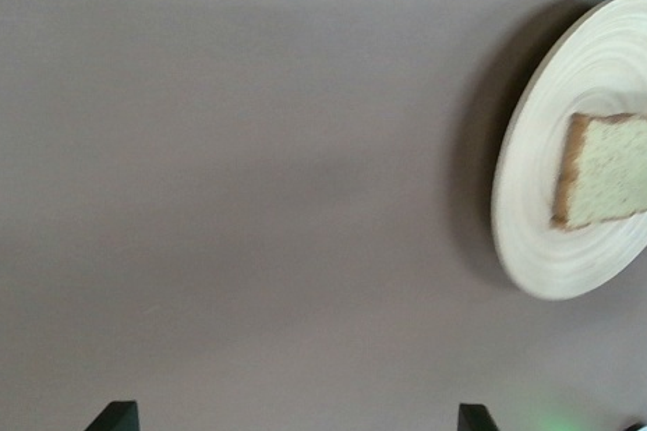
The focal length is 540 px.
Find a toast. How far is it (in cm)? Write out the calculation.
Location: (614, 169)
Opposite edges: (602, 222), (626, 113)
Size in the image = √((626 − 602)² + (222 − 113)²) = 112 px
Physical size ≈ 11.0 cm
Distance from the camera = focal length × physical size / size in the image = 540 × 11.0 / 112 = 53.0 cm
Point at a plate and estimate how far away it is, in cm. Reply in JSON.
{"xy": [619, 57], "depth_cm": 49.9}
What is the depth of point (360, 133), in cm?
41.7
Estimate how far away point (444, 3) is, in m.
0.412
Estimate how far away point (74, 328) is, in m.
0.359
